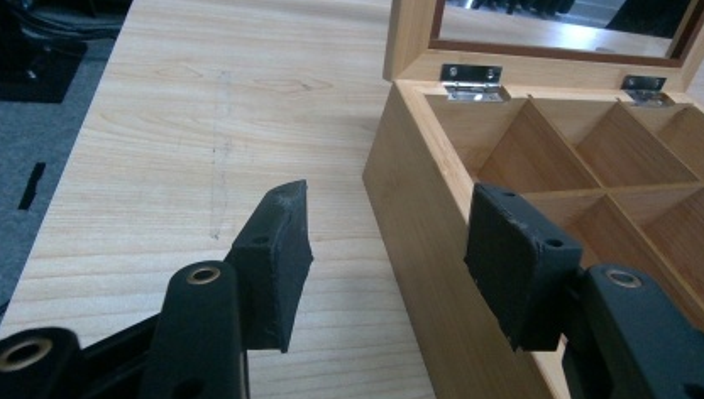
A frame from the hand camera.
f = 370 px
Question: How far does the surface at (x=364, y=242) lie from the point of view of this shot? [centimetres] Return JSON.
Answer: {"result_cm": 20.9}

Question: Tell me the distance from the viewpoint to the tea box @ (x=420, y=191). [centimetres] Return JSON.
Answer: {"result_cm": 16.6}

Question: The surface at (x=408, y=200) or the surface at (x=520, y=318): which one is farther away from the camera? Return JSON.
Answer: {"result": "surface at (x=408, y=200)"}

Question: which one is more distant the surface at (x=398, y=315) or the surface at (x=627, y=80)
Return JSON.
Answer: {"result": "surface at (x=627, y=80)"}

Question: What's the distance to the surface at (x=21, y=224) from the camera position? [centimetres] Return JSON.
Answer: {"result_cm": 78.7}

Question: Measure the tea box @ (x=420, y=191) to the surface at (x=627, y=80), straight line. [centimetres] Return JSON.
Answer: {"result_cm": 17.7}

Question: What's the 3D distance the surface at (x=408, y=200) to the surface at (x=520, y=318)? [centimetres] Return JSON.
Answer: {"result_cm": 10.4}

